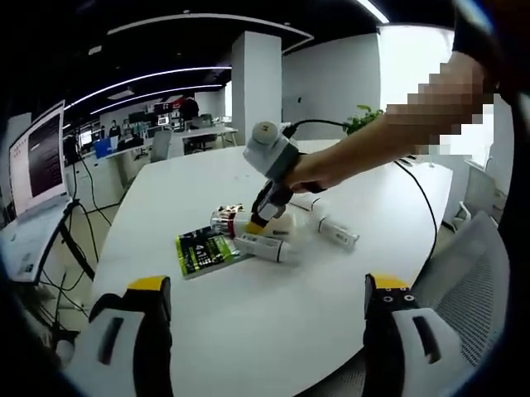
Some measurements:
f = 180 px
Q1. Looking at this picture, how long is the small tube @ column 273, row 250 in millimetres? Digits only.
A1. 113

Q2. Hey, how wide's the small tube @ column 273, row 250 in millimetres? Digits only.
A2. 36

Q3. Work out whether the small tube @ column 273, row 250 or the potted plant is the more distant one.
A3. potted plant

